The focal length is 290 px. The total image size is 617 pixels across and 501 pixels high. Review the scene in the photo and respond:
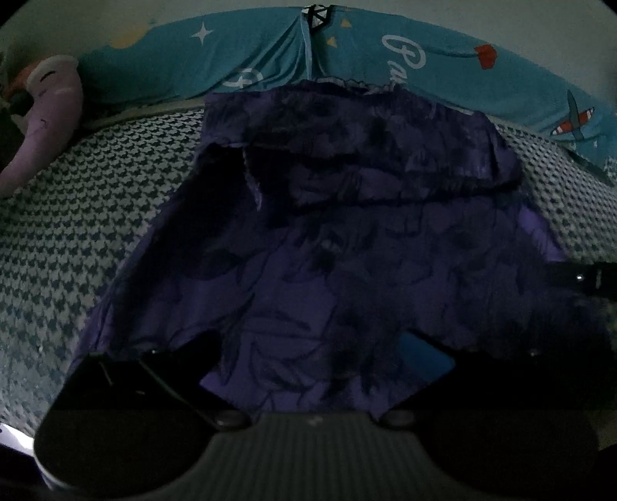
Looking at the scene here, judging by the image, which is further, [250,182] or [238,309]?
[250,182]

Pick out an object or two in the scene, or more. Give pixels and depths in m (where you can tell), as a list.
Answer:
- purple garment [328, 251]: 0.234 m
- houndstooth bed cover [96, 216]: 0.263 m
- lilac plush toy [50, 116]

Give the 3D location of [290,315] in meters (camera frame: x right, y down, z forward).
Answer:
(-0.017, 0.034, 0.196)

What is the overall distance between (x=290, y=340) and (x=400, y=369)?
74 millimetres

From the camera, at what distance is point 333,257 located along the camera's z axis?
23.0cm

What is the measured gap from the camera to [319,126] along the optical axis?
31.1 centimetres

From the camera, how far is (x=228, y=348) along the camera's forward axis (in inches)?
7.04

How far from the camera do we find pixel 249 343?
0.182 meters

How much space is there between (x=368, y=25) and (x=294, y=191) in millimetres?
372

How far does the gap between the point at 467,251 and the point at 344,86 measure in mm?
324

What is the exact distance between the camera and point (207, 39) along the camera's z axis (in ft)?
1.190

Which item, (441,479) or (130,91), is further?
(130,91)

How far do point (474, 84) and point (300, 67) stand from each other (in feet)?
1.070

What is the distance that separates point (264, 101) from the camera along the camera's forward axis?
331mm

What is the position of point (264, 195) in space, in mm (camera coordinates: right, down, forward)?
(-44, -61, 244)

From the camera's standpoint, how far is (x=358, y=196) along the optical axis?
0.885 ft

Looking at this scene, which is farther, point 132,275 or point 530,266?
point 530,266

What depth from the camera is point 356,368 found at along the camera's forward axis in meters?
0.173
